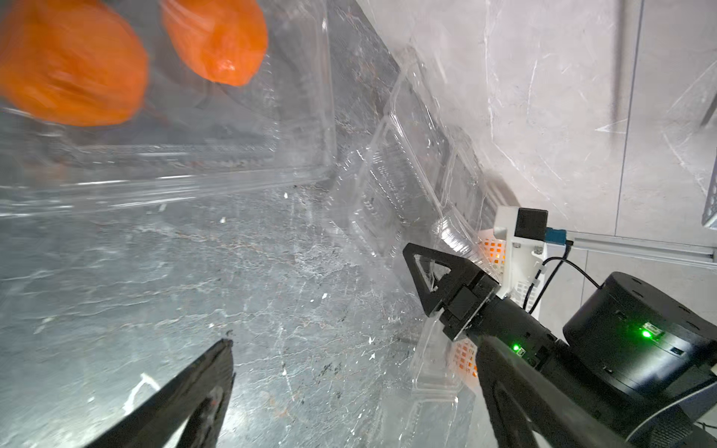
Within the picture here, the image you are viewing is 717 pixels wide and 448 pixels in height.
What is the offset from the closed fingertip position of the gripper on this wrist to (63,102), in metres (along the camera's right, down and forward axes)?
(-0.128, -0.096, 0.014)

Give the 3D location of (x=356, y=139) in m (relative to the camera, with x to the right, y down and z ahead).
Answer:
(-0.001, -0.082, 0.292)

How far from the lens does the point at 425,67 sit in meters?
0.350

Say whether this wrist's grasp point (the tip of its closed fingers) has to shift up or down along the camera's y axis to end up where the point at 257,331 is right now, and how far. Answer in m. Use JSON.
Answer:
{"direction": "down", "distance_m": 0.049}

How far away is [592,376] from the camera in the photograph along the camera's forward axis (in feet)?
0.606

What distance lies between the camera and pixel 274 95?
0.221 meters

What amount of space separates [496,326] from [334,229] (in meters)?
0.179

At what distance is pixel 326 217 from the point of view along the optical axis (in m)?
0.271

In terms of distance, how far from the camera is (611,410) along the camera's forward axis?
17.5cm

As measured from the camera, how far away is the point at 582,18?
0.243m

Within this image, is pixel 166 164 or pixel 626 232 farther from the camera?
pixel 626 232

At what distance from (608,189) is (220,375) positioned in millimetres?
641

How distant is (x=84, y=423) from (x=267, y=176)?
0.620 ft

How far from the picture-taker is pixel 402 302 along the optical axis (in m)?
0.386

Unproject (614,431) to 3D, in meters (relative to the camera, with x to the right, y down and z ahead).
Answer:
(0.174, 0.138, 0.170)

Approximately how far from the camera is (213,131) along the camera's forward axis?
190 millimetres

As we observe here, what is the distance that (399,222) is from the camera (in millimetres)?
364

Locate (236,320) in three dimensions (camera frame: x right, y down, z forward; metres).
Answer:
(-0.103, 0.085, 0.213)

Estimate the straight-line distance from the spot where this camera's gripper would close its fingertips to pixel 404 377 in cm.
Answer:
37.8

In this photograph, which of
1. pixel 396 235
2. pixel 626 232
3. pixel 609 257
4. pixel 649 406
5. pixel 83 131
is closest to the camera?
pixel 83 131

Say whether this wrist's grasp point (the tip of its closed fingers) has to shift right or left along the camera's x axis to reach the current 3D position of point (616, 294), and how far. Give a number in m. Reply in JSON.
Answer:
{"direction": "right", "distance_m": 0.176}

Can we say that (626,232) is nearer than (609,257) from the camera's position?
Yes

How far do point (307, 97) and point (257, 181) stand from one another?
0.092 meters

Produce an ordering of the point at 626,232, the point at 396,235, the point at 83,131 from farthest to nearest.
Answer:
1. the point at 626,232
2. the point at 396,235
3. the point at 83,131

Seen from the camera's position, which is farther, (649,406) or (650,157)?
(650,157)

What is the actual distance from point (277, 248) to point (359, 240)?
0.107 metres
